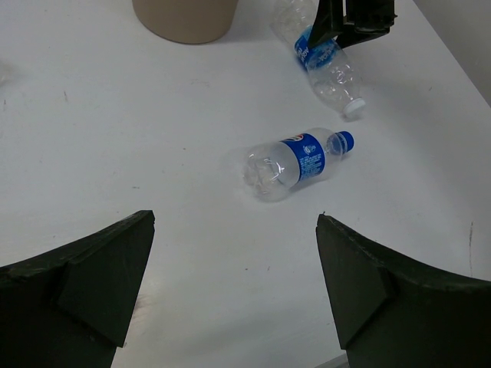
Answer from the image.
Operator: The bottle seen at (309,156): still ahead of the fingertips after they advance 10 inches in the direction they face?
(1) Yes
(2) No
Robot: (2)
Operator: Give the horizontal offset in the image from the fingertips to the bottle seen at (309,156).
(1) left: 3.2 inches
(2) right: 3.2 inches
Robot: (2)
